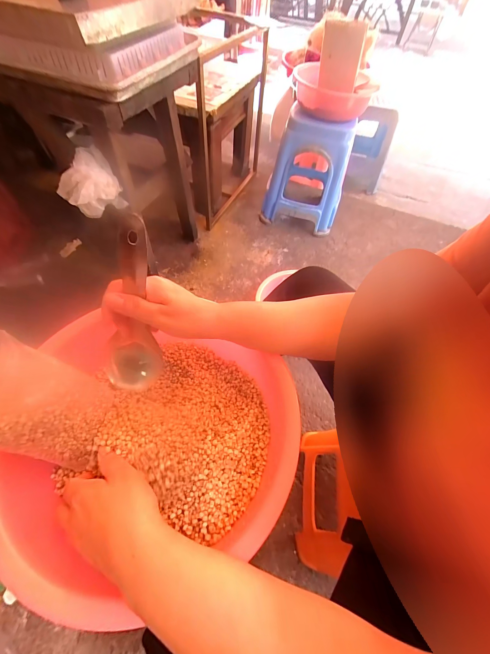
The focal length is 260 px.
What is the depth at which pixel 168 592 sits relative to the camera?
182mm

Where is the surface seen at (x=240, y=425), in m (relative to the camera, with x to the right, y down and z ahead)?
(-0.006, 0.126, 0.338)

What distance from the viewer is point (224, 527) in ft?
0.899

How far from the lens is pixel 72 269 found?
1.114 m

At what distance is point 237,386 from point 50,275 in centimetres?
108.9

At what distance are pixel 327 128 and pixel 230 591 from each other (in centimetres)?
127.4

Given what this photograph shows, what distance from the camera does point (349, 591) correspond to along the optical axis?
1.018 ft

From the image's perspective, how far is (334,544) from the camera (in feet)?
1.612

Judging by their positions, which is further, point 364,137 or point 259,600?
point 364,137

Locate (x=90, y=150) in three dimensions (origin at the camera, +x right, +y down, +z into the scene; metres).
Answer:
(-0.392, -0.447, 0.668)

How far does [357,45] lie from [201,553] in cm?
128.3

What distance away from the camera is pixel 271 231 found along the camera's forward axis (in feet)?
4.239

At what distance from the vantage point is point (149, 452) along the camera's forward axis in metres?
0.283

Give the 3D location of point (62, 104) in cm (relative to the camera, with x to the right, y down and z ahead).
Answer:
(-39.9, -48.6, 57.8)

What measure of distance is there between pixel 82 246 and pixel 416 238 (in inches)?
63.48

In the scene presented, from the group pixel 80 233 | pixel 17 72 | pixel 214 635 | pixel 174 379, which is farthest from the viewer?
pixel 80 233

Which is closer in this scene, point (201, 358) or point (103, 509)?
point (103, 509)

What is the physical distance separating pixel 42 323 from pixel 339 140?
1.409 m

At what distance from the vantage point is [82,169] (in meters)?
0.650

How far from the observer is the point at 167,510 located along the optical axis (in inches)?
11.47

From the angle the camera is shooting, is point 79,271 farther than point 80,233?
No

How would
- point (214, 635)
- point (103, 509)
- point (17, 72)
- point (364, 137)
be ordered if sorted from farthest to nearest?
point (364, 137), point (17, 72), point (103, 509), point (214, 635)

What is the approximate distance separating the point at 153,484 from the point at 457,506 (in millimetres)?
269
